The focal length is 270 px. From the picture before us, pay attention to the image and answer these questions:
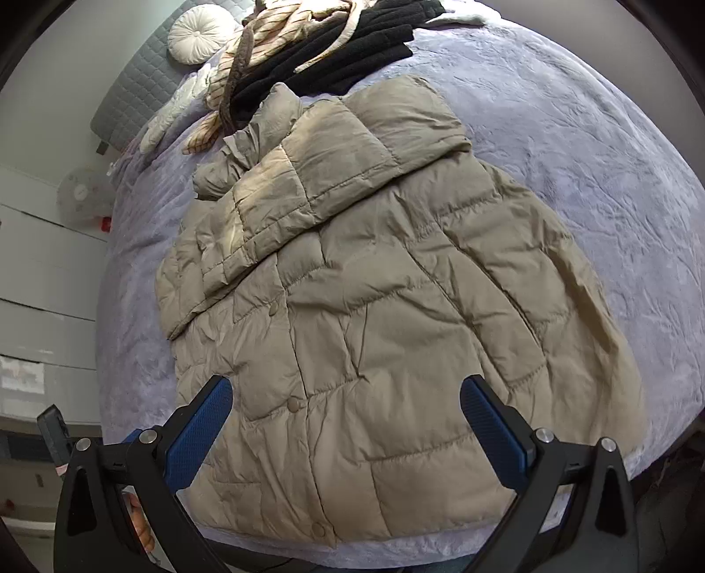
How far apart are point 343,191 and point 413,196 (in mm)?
68

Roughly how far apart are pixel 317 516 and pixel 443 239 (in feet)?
0.824

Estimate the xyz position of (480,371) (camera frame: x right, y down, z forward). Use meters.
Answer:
(0.089, 0.048, 0.155)

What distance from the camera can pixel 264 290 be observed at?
286mm

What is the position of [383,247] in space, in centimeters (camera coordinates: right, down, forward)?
(3.4, -4.5, 22.9)

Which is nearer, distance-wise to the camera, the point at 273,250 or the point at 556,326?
the point at 556,326

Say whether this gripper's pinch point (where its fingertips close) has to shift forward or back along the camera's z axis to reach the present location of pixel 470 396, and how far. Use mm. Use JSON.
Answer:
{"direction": "back", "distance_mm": 37}

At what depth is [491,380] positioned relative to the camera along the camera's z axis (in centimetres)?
15.0

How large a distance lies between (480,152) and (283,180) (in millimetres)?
224

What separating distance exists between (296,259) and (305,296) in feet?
0.157

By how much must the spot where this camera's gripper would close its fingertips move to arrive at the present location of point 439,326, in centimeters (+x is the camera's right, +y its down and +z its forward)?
(6.6, -1.7, 5.2)

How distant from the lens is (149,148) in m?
0.779

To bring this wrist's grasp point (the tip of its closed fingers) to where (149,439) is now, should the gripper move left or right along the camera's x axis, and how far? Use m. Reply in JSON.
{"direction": "left", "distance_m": 0.060}

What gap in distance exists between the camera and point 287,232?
0.275 meters

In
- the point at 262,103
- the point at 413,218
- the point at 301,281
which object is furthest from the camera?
the point at 262,103

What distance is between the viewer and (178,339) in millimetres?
376

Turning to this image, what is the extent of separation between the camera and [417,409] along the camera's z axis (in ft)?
0.545

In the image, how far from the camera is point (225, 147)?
38.4cm

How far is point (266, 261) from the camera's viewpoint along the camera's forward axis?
297 millimetres

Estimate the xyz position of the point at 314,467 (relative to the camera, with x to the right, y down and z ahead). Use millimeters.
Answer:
(-24, 133, 181)

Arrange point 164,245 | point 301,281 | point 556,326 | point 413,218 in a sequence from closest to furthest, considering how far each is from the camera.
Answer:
point 556,326
point 413,218
point 301,281
point 164,245

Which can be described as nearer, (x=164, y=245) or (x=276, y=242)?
(x=276, y=242)

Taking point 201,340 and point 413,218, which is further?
point 201,340

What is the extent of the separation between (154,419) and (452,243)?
632mm

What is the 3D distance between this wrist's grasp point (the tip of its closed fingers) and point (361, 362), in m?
0.075

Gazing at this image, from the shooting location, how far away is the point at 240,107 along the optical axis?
15.82 inches

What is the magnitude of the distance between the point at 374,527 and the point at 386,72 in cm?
56.2
